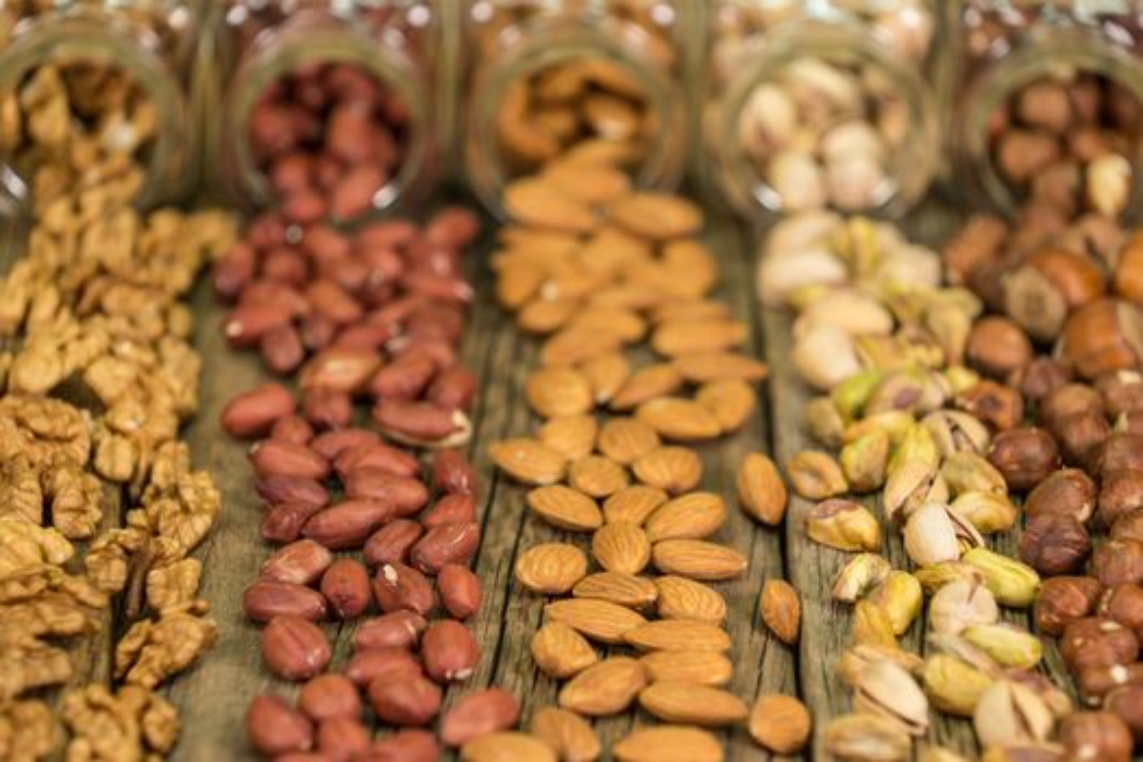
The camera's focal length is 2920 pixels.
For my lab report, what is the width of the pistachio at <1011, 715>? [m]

0.012

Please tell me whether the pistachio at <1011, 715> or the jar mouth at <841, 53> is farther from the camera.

jar mouth

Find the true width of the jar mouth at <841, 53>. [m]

0.056

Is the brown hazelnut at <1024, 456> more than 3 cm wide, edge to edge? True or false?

false

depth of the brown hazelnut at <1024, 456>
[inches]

25.6

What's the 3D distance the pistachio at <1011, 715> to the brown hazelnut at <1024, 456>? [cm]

9.2

